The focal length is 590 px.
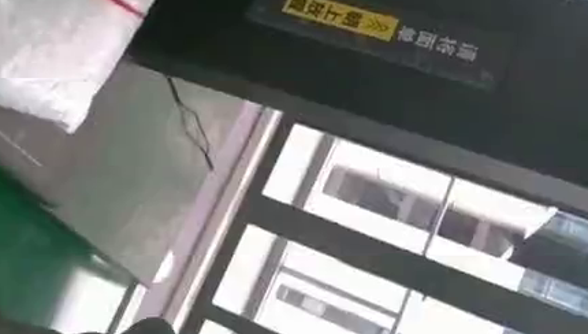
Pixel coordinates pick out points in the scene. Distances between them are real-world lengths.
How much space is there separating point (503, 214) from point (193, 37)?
273.8 centimetres

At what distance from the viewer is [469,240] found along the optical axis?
295.4 cm

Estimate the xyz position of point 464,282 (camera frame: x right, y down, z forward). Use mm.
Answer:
(772, 532, 2748)

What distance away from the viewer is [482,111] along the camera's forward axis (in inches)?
17.28

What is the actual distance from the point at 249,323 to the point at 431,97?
2.538 metres

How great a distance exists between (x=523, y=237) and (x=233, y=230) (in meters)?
1.410

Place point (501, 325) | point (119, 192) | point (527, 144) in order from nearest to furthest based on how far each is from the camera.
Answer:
point (527, 144)
point (119, 192)
point (501, 325)

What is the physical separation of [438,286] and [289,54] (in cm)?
246.9

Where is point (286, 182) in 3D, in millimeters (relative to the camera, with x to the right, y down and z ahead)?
(-46, 89, 3221)

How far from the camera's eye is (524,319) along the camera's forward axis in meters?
2.641

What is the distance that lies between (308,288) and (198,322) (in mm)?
569

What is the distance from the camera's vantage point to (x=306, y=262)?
2979 millimetres

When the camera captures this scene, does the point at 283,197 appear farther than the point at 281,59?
Yes

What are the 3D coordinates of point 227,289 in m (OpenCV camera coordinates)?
(-0.335, 0.616, 2.922)

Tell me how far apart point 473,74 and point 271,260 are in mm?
2631

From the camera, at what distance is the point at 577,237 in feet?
9.376

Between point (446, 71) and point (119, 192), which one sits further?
point (119, 192)

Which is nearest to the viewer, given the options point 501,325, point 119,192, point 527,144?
point 527,144

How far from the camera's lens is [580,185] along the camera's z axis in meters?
0.414

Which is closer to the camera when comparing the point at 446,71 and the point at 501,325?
the point at 446,71

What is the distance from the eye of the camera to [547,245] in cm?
287.0

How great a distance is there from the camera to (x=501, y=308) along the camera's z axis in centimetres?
267.7

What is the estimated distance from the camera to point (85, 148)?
0.514m
